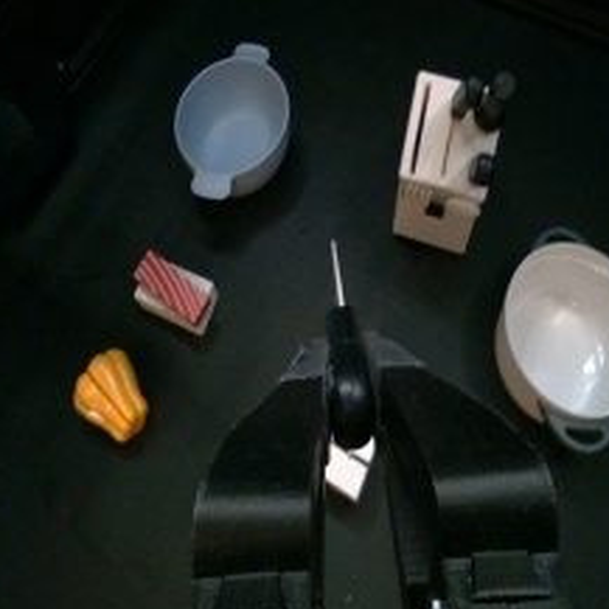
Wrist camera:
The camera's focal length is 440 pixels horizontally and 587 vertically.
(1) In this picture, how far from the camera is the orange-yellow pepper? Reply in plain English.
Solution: Roughly 419 mm.
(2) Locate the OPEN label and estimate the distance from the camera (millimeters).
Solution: This image doesn't seem to have an OPEN label in it.
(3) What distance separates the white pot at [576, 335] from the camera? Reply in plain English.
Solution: About 402 mm.
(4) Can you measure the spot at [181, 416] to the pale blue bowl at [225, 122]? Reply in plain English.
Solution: Roughly 258 mm.
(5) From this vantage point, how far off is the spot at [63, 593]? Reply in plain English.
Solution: The camera is 402 mm from the spot at [63, 593].
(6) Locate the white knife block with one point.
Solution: [442, 166]
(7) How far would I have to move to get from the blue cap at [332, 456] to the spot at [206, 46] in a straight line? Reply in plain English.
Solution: There isn't a blue cap in this view.
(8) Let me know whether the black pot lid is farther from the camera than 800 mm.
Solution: I'd need a view that shows the black pot lid, and this one doesn't.
